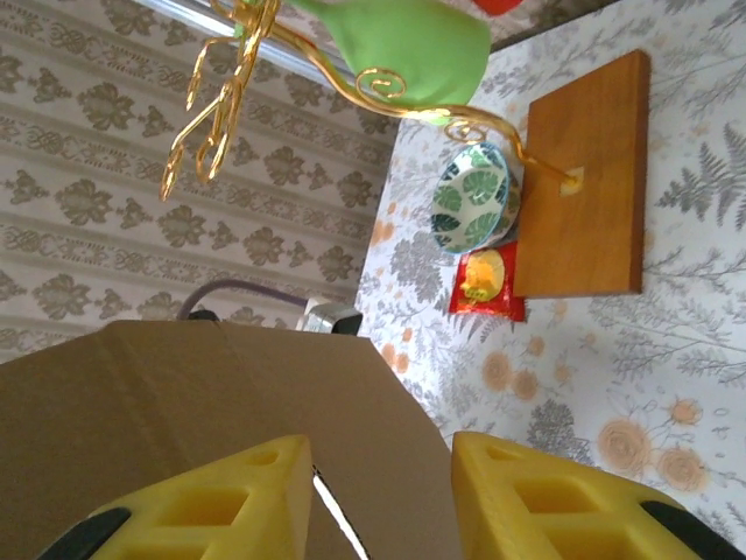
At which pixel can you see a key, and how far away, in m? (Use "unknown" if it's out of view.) unknown
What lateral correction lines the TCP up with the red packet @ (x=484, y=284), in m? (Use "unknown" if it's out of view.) Looks like 0.119 m to the right.
